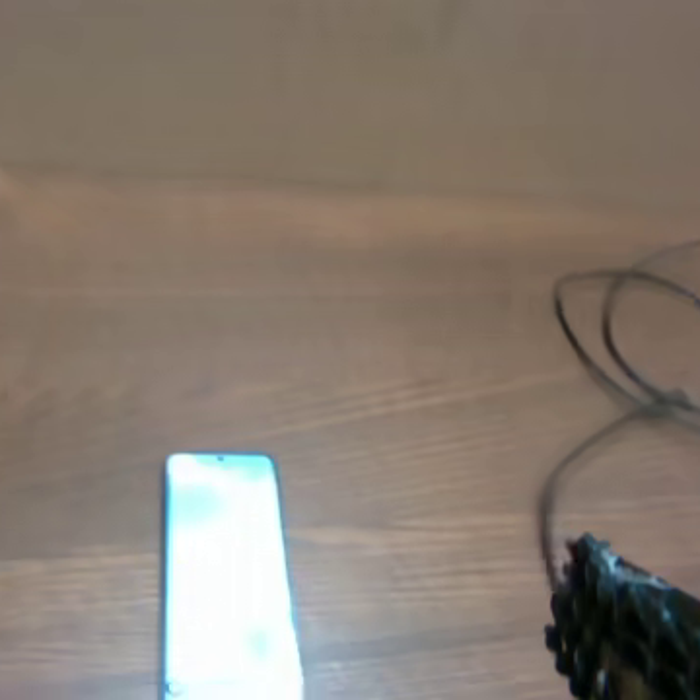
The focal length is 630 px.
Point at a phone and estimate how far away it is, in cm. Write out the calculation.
Location: (230, 629)
Endpoints: (164, 576), (288, 576)
Apparent span = 288 - 164 = 124 px
True span: about 7.6 cm
Distance from the camera = focal length * true span / apparent span = 630 * 7.6 / 124 = 38.6 cm
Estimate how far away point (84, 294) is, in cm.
50.9
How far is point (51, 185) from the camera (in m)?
0.58
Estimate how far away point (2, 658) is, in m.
0.34
